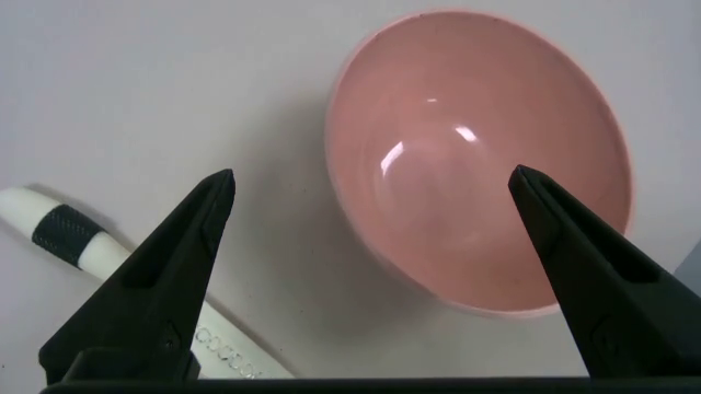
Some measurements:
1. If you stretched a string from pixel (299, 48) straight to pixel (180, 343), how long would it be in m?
0.228
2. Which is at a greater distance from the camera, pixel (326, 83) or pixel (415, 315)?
pixel (326, 83)
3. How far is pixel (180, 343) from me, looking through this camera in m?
0.083
